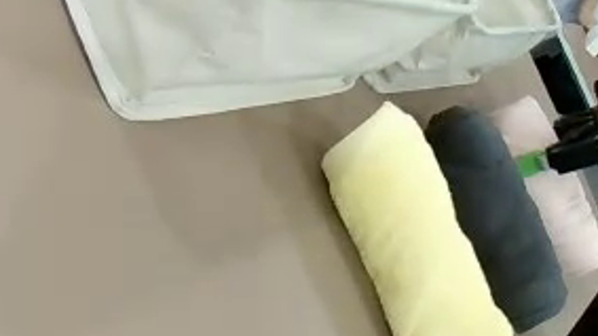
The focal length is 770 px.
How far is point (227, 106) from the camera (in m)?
0.49
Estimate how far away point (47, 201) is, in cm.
35.7
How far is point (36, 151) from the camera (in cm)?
36.0
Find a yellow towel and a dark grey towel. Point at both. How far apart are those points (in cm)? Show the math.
Yellow towel: at (389, 193), depth ≈ 52.9 cm
Dark grey towel: at (497, 214), depth ≈ 66.3 cm
Offset across the image ≈ 10.0 cm
Depth offset = 66.3 − 52.9 = 13.4 cm
Total distance = √(offset across the image² + depth offset²) = √(10.0² + 13.4²) = 16.7 cm
